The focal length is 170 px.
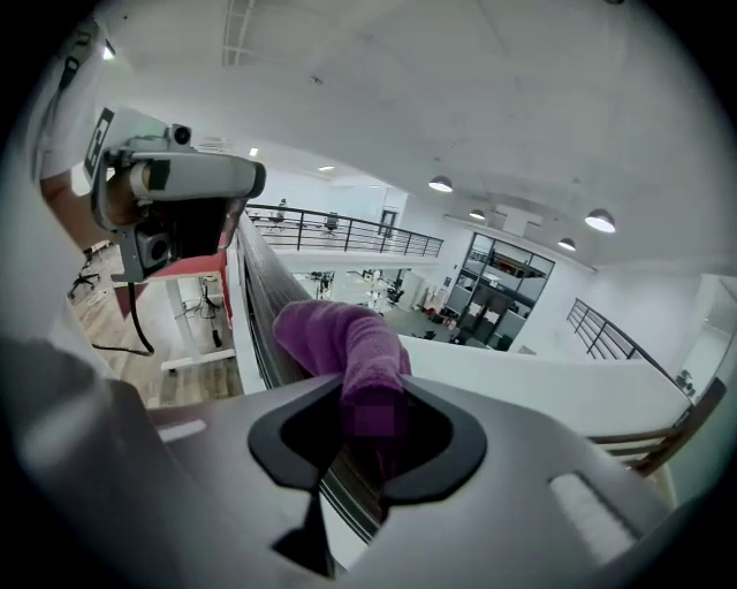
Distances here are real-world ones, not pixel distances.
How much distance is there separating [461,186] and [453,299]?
16.064 feet

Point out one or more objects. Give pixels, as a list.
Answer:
- handrail (265,295)
- cloth (339,341)

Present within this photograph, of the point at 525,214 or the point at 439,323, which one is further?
the point at 439,323

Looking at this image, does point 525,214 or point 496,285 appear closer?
point 525,214

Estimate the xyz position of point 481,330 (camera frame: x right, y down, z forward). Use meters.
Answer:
(4.791, 1.904, 6.821)

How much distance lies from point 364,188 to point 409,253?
3227mm

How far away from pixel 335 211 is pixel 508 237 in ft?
24.416

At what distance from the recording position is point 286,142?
234.3cm

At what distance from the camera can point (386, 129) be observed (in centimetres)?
308.3

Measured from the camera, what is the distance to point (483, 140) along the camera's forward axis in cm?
262.1

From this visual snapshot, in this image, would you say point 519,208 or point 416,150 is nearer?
point 416,150

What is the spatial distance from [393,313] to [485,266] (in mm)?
4514

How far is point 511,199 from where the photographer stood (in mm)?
4475

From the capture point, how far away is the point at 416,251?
22.051ft

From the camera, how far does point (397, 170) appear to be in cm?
407.7

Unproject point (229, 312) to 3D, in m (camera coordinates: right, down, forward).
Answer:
(-0.853, 0.147, 0.855)

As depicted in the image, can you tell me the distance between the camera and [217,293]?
66.01 inches

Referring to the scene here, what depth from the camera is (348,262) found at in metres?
4.381
